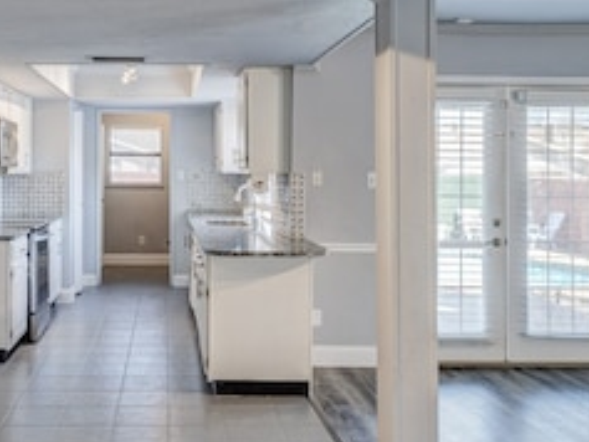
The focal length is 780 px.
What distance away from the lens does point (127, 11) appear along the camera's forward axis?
348cm

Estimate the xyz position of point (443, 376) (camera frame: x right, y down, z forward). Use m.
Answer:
(0.98, 1.04, 5.63)

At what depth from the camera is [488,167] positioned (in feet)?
19.1

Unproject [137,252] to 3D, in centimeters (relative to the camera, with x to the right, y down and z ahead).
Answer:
(-233, 45, 1133)

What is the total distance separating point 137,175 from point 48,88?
4.45m

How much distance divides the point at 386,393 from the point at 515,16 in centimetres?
313

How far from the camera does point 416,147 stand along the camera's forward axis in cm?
322

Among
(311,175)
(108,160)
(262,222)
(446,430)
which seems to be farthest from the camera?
(108,160)

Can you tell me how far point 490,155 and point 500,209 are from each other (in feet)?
1.30

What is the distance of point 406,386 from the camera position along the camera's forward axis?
326 cm

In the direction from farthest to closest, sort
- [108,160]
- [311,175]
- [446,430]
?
[108,160], [311,175], [446,430]

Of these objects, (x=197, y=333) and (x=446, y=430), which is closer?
(x=446, y=430)

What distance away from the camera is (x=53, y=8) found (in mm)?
3377

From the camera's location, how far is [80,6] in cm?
333

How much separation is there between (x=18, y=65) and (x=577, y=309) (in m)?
4.41

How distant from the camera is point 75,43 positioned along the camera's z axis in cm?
437

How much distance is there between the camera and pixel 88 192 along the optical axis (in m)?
9.09

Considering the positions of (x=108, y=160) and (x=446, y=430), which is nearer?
(x=446, y=430)

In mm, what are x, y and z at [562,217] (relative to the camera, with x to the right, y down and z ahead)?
(1864, -50, 5870)

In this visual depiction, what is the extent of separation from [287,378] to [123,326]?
2.39 meters

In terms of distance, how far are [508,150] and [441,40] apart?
36.1 inches

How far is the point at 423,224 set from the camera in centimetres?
323

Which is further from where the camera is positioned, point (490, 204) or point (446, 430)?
point (490, 204)
